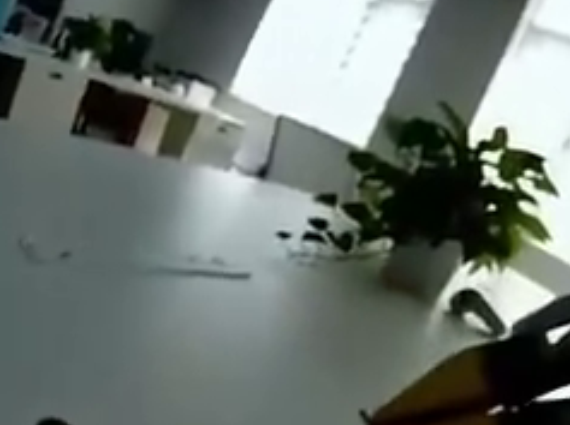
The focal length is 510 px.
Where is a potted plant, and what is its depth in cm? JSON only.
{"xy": [453, 200], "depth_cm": 91.4}
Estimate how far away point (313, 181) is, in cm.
190.6
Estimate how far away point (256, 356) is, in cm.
46.9
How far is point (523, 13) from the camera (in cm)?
256.6
